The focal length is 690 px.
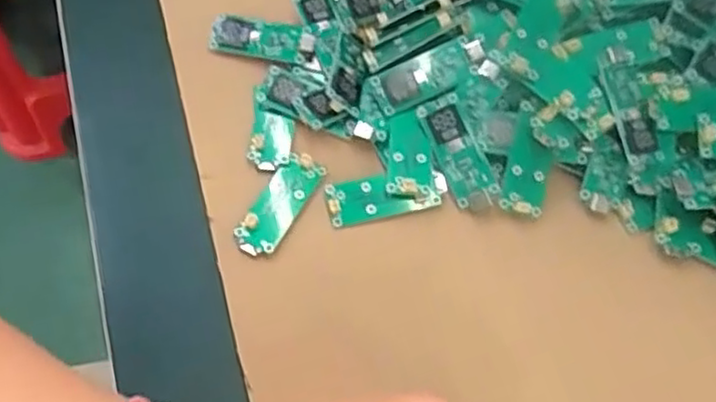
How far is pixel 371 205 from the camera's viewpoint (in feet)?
0.966

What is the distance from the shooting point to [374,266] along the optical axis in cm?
30.0

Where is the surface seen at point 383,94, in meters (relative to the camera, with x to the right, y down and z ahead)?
(0.012, -0.048, 0.309)

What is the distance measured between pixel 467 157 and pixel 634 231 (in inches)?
3.07

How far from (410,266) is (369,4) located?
130mm

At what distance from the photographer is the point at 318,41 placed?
1.056 ft

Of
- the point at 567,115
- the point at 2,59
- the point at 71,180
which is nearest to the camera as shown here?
the point at 567,115

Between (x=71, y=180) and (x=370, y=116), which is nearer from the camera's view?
(x=370, y=116)

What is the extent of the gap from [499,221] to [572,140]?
0.151ft

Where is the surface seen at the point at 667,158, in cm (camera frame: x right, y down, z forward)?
(13.2, -1.8, 29.2)

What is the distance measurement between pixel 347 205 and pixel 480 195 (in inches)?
2.25

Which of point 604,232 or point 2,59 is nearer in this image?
point 604,232

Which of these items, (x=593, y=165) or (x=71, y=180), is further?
(x=71, y=180)

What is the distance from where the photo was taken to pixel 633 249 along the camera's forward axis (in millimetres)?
293

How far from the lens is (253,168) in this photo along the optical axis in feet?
1.000

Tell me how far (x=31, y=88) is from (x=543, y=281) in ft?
2.957

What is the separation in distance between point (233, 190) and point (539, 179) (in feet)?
0.436

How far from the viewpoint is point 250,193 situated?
0.301 meters

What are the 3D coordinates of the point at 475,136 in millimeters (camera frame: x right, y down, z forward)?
(51, -28, 299)

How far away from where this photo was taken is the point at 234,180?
0.304m

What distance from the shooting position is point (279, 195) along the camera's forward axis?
297mm

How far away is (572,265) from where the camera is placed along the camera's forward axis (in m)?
0.297

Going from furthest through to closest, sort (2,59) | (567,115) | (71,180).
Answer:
(71,180)
(2,59)
(567,115)
